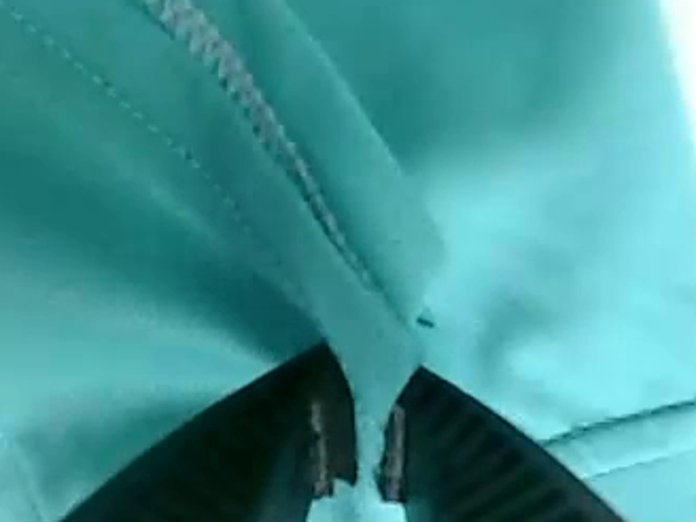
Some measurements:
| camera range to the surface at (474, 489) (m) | 0.106 |
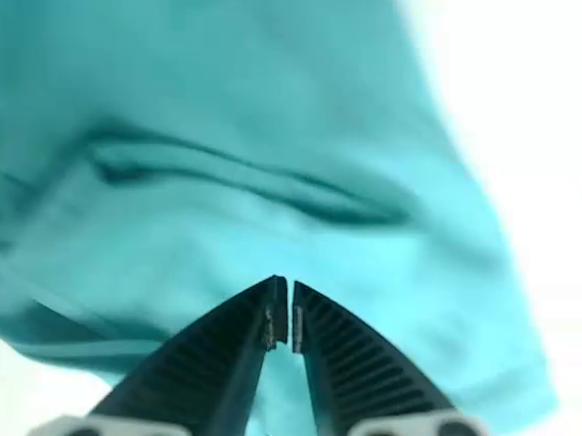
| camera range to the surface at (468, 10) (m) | 0.139 |
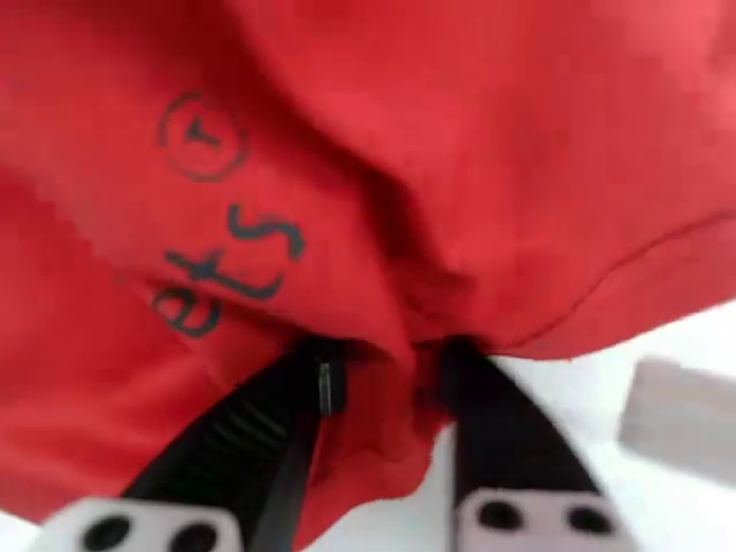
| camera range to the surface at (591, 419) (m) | 0.136 |
